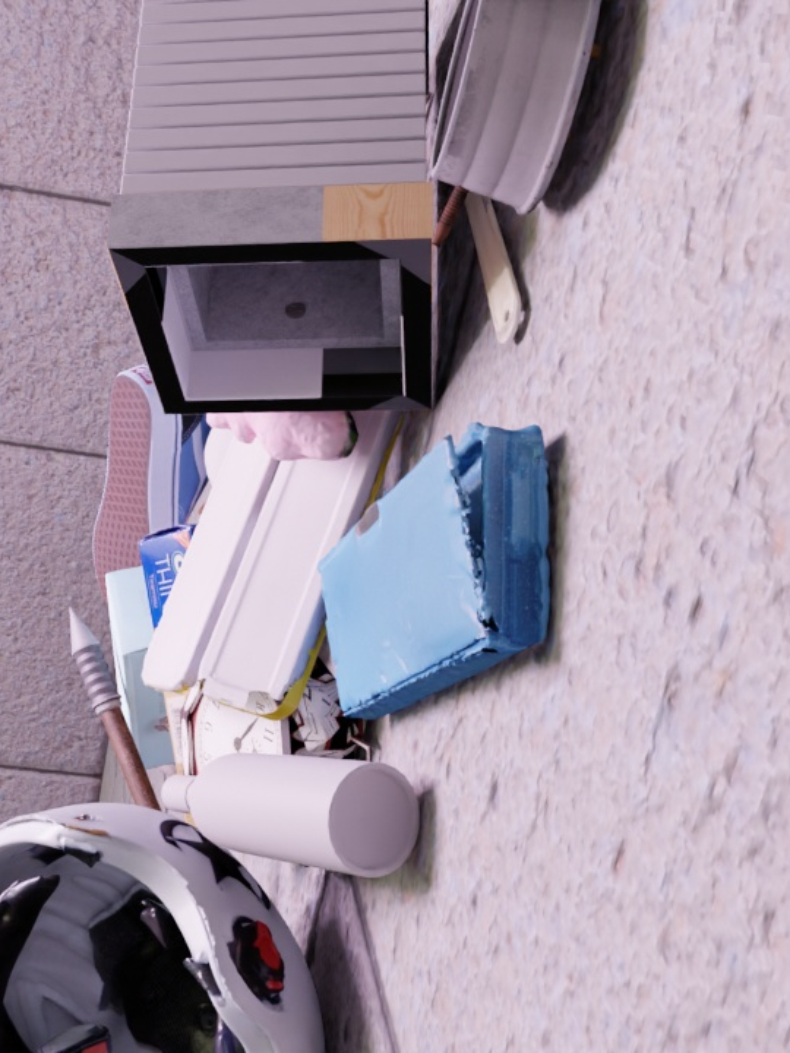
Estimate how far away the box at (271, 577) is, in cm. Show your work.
Edge pixels: (365, 411), (269, 701)
Physical size parallel to the image plane ≈ 17.6 cm
Apparent size = √((365 - 269)² + (701 - 411)²) = 305 px
Focal length ≈ 1340 px
Distance from the camera = focal length × physical size / apparent size = 1340 × 17.6 / 305 = 77.3 cm
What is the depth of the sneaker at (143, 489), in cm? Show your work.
Edge pixels: (127, 368), (100, 586)
Physical size parallel to the image plane ≈ 17.3 cm
Apparent size = √((127 - 100)² + (586 - 368)²) = 220 px
Distance from the camera = focal length × physical size / apparent size = 1340 × 17.3 / 220 = 105.4 cm
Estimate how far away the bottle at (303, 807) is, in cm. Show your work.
Edge pixels: (157, 794), (419, 826)
Physical size parallel to the image plane ≈ 13.6 cm
Apparent size = √((419 - 157)² + (826 - 794)²) = 264 px
Distance from the camera = focal length × physical size / apparent size = 1340 × 13.6 / 264 = 69.0 cm
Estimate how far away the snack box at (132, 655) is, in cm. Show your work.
Edge pixels: (129, 568), (162, 779)
Physical size parallel to the image plane ≈ 16.1 cm
Apparent size = √((162 - 129)² + (779 - 568)²) = 214 px
Distance from the camera = focal length × physical size / apparent size = 1340 × 16.1 / 214 = 100.8 cm
